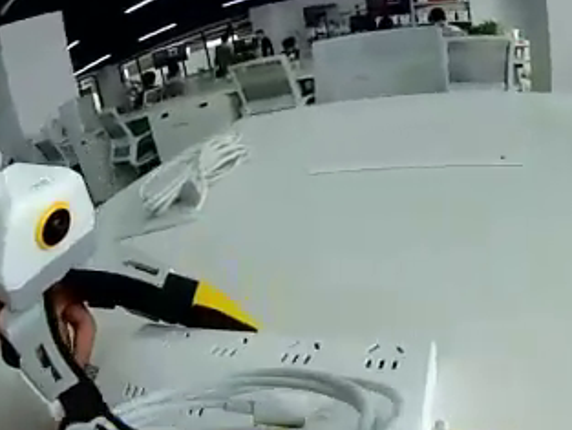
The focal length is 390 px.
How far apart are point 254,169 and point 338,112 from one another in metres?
0.38

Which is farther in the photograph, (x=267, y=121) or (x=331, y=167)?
(x=267, y=121)

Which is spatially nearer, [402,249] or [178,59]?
[402,249]

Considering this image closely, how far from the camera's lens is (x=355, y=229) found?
1.194 feet

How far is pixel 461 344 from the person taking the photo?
0.663 feet

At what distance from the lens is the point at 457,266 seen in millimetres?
273

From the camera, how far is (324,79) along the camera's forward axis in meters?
1.28

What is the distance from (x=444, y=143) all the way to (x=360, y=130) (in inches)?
7.67

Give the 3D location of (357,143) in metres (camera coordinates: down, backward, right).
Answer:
(-0.121, -0.633, 0.115)

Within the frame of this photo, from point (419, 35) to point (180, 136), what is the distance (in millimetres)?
2246

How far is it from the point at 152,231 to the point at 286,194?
0.613 ft

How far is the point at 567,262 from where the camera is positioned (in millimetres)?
238

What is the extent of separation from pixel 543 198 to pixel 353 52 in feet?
3.39

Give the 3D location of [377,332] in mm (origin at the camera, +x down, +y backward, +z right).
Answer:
(75, -234, 58)

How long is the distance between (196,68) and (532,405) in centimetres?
567.3

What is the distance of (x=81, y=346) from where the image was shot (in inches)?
9.09

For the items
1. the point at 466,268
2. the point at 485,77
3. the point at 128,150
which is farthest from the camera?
the point at 128,150

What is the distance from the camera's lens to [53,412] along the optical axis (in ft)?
0.51

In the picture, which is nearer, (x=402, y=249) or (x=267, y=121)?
(x=402, y=249)

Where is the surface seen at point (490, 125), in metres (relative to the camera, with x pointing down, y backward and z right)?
(-0.170, -0.603, 0.351)

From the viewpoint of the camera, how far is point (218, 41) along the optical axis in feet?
17.91

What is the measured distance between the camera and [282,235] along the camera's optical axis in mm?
391

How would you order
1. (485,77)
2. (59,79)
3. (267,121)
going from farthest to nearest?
(59,79) → (485,77) → (267,121)
